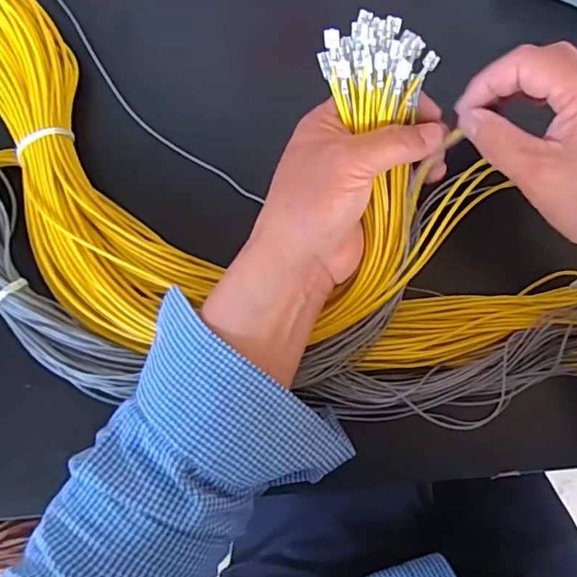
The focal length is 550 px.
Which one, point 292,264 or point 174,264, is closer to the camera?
point 292,264

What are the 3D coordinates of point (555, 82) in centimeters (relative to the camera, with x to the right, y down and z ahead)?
(13.4, -10.3, 24.7)

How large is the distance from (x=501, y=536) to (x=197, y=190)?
1.245ft

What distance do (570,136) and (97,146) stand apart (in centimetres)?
30.1

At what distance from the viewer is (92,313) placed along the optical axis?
36.9cm

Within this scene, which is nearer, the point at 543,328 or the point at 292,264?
the point at 292,264

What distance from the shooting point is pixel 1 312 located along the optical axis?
1.185 ft

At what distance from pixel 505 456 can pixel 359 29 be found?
367mm

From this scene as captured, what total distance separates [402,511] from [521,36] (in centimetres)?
39.8

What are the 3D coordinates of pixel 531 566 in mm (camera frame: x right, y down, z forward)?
(211, 237, 451)

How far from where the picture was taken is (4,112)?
375mm

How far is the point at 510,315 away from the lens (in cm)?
35.6

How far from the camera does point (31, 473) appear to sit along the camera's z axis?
40.1 centimetres

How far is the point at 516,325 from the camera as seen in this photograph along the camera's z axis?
355mm

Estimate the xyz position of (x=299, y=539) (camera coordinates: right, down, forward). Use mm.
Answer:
(14, 193, 441)

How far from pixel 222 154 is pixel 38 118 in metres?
0.11

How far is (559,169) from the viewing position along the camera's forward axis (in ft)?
0.81

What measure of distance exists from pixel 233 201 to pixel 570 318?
0.800 ft

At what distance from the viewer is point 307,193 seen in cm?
28.9

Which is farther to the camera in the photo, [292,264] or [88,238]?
[88,238]

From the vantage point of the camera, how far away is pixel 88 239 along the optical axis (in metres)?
0.37
